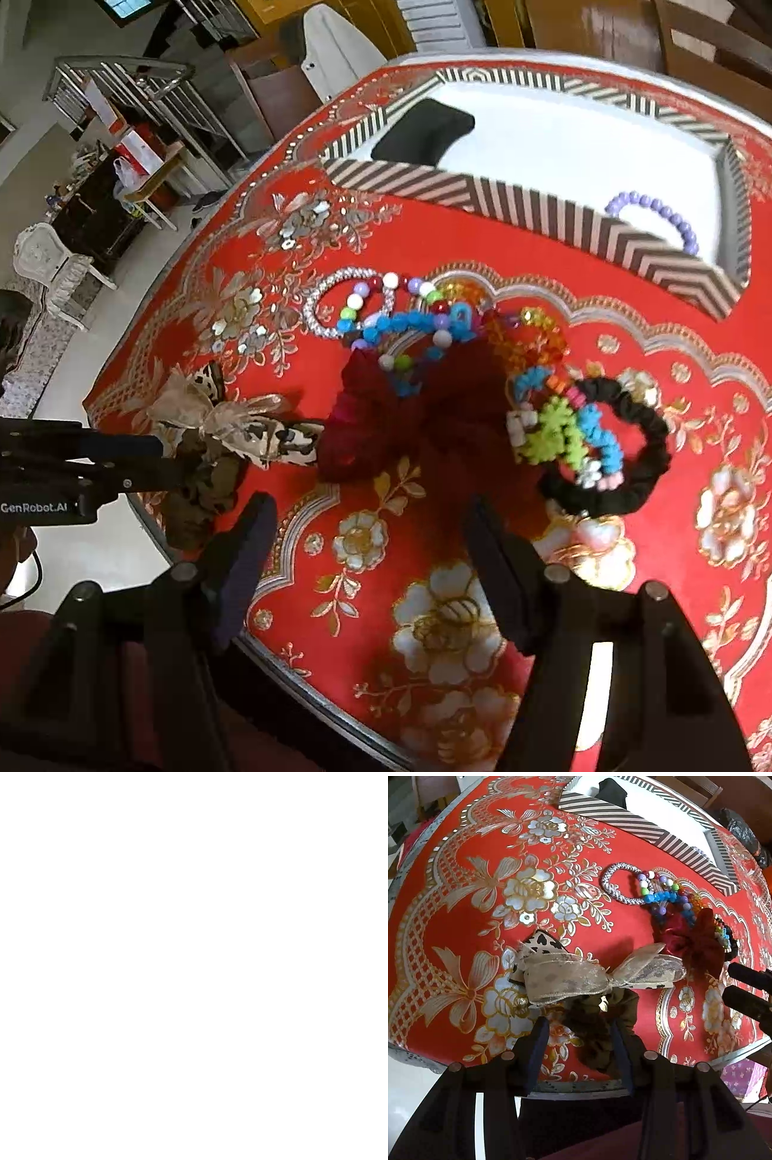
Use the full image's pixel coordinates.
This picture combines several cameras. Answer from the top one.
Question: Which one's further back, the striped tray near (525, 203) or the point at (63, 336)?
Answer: The point at (63, 336).

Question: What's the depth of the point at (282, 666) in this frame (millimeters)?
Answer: 144 mm.

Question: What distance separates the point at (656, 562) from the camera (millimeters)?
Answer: 116 mm.

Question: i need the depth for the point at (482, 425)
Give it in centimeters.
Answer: 14.9 cm.

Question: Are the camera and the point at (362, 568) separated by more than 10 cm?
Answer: Yes.

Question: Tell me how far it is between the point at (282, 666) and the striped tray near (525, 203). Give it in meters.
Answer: 0.297 m.

